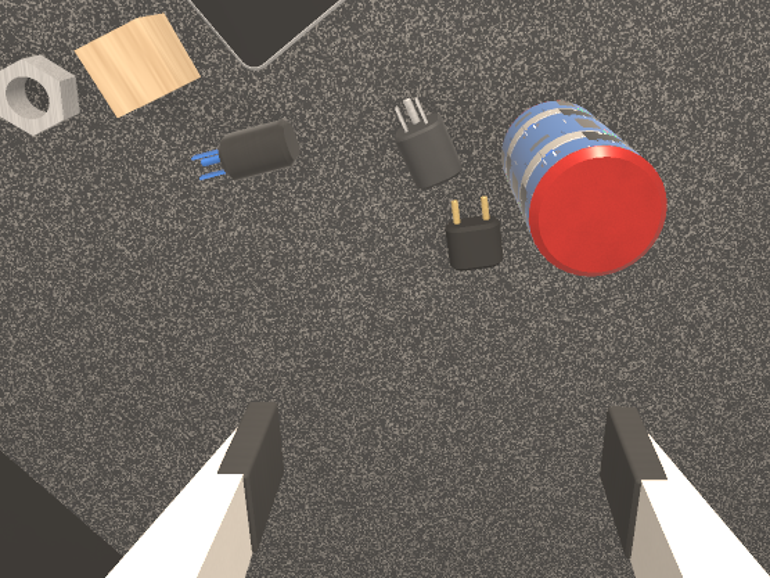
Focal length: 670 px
**In this image, is the cube less than 5 inches from the tips of the fingers?**
No.

**What's the fingertip-to-target distance if the target is the plug @ (x=254, y=151)?**
11 inches.

**Quick one: gripper-relative move to the nut @ (x=18, y=101), all three components?**
10 inches to the left, 1 inch up, 11 inches forward.

**How far is the charger @ (x=474, y=239) from the end of the gripper fingers?**
12 inches.

**How far would the fingers have to move in a straight line to touch the charger @ (x=427, y=147)?**
11 inches.

**The point at (x=557, y=67): how do the jaws need to move on all three axes to get there?**
3 inches to the right, 2 inches up, 12 inches forward.

